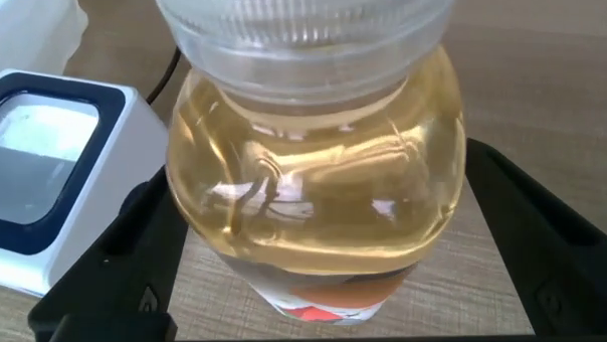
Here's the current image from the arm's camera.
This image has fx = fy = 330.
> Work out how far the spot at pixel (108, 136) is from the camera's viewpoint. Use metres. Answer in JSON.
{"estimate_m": 0.152}
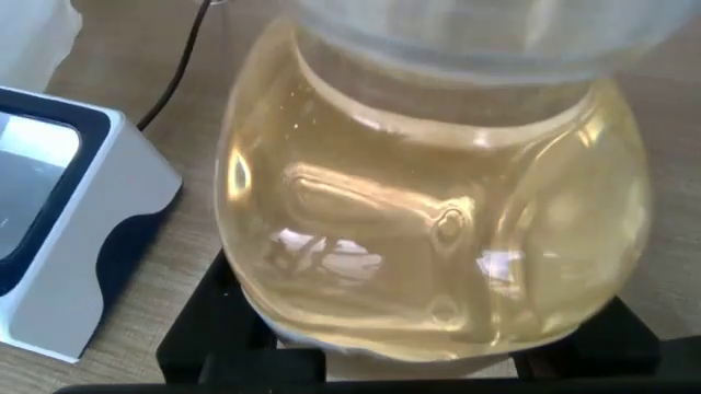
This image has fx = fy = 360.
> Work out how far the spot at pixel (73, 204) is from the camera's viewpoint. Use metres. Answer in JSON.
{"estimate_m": 0.140}
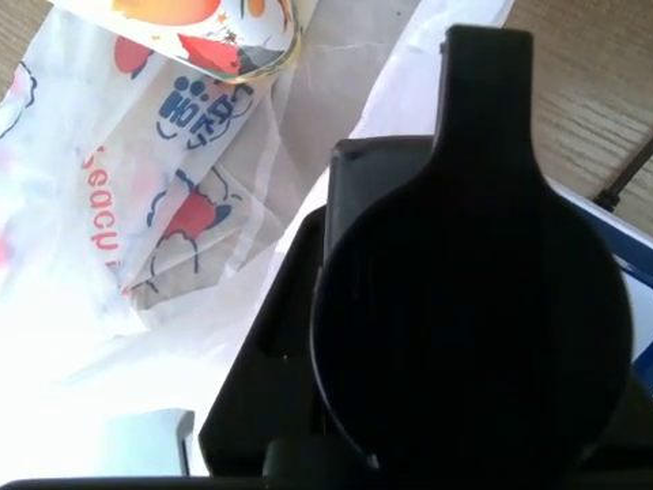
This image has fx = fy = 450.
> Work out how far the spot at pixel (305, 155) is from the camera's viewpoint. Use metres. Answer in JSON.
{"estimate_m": 0.249}
